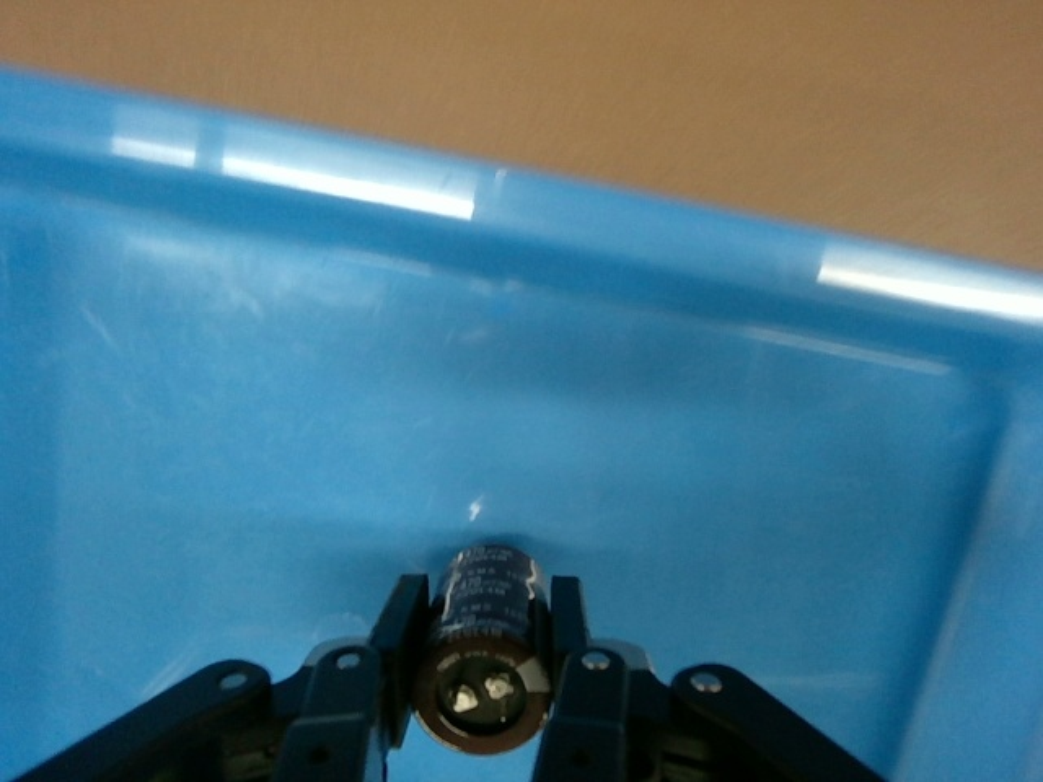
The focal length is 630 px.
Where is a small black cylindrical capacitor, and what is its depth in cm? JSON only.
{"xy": [483, 683], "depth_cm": 13.2}
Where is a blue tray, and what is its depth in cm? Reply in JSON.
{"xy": [310, 362], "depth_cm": 16.9}
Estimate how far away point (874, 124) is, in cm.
16.1
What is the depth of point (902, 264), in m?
0.153
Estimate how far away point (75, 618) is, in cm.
18.0
